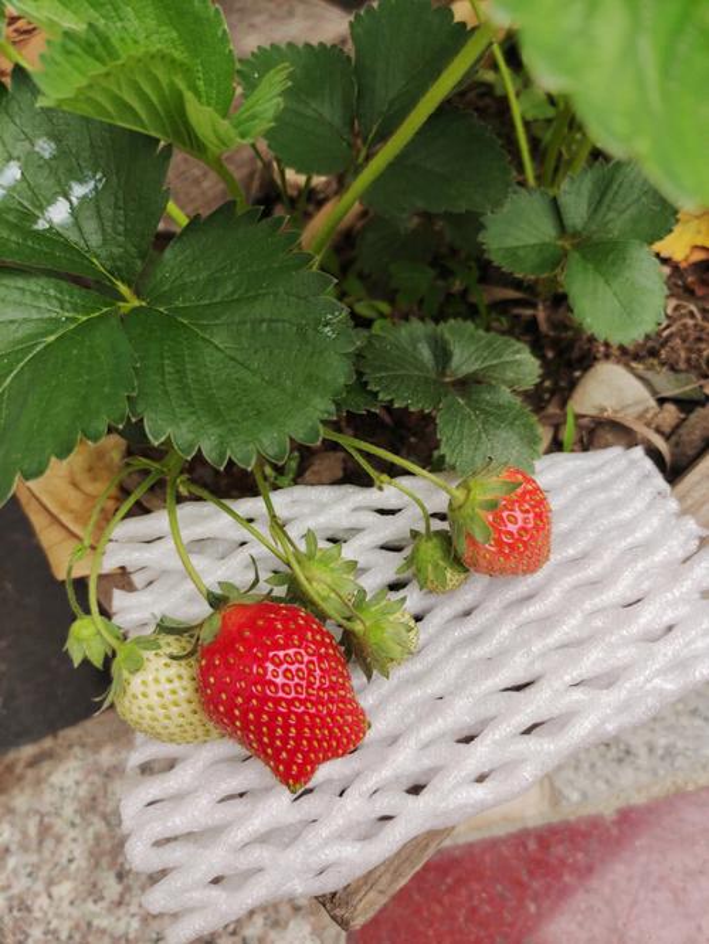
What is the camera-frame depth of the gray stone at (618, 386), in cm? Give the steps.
Edge pixels: (568, 402), (657, 404)
Actual span across the view ≈ 2.8 cm
Span in the image = √((657 - 568)² + (404 - 402)²) = 89 px
Focal length ≈ 740 px
Depth = focal length × actual span / span in the image = 740 × 2.8 / 89 = 23.3 cm
